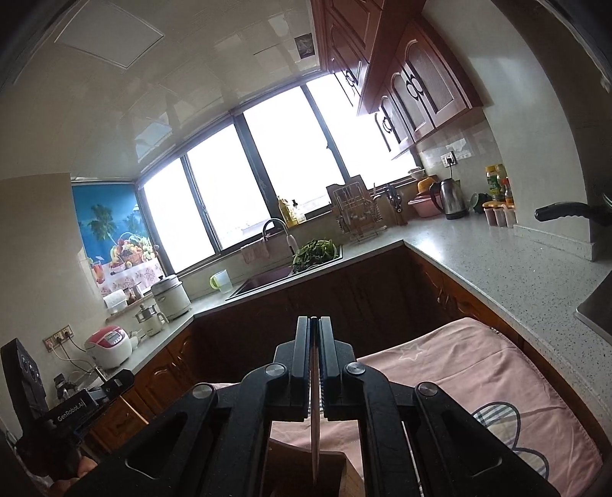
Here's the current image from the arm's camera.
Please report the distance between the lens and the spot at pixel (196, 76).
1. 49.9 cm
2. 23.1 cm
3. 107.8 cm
3
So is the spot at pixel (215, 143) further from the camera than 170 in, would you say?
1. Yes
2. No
2
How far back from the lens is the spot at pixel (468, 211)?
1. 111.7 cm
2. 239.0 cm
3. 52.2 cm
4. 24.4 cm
1
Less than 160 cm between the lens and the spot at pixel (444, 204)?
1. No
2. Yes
2
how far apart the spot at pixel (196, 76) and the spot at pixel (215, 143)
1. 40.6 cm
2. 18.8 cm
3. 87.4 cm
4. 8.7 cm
3
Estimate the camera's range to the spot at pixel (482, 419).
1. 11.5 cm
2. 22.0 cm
2
